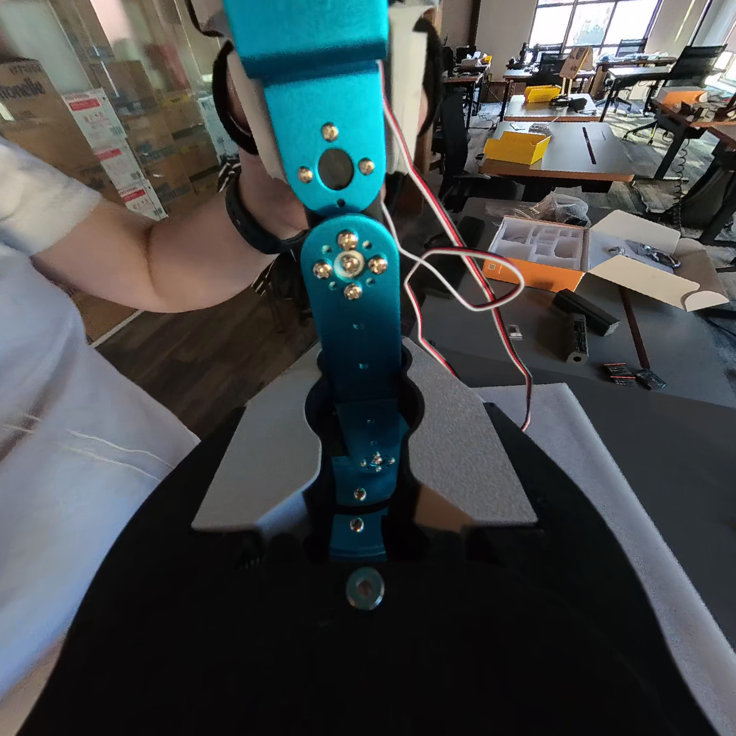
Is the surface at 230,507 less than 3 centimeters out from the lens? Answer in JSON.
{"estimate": false}
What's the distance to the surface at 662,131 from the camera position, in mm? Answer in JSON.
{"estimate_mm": 4810}
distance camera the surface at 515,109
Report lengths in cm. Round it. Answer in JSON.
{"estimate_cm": 299}
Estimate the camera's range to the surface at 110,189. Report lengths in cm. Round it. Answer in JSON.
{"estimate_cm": 199}
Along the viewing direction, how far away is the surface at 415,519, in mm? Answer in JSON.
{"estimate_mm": 74}
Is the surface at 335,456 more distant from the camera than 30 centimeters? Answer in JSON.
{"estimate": false}
